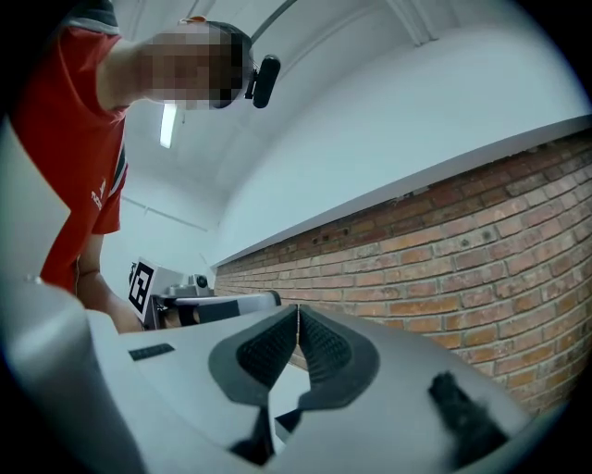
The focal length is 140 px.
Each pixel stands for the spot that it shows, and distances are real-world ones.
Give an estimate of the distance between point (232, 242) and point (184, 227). ~160 centimetres
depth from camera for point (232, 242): ~155 centimetres
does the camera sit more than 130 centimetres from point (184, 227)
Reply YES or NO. YES
